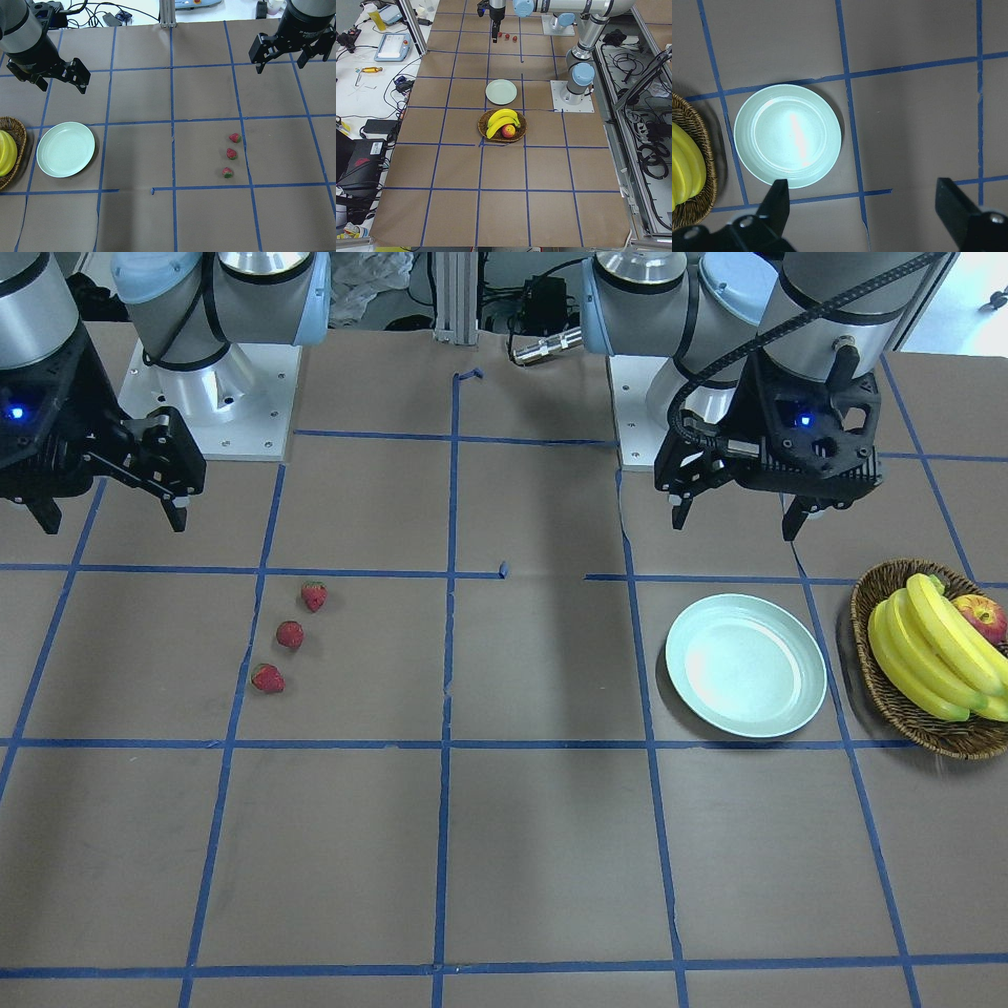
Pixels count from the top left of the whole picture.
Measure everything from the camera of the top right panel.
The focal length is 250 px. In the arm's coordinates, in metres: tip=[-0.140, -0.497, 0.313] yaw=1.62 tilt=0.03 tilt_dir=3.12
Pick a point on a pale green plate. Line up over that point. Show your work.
Pale green plate: pixel (788, 134)
Going straight down, the gripper lands at: (853, 116)
Error right in the image ≈ -0.125 m
Error up in the image ≈ -0.032 m
Image right, in the arm's axes = (cos(yaw), sin(yaw)) = (cos(1.62), sin(1.62)) = (-0.049, 0.999)
Image up, in the arm's axes = (-sin(yaw), cos(yaw)) = (-0.999, -0.049)
Move = error right × image right + error up × image up = -0.125 × (-0.049, 0.999) + (-0.032) × (-0.999, -0.049) = (0.038, -0.123) m
Goal = tip + move = (-0.140, -0.497) + (0.038, -0.123) = (-0.102, -0.620) m
Distance to move = √(0.038² + (-0.123)²) = 0.129 m
Already lined up (within 0.02 m)? 0.129 ≥ 0.02, so no
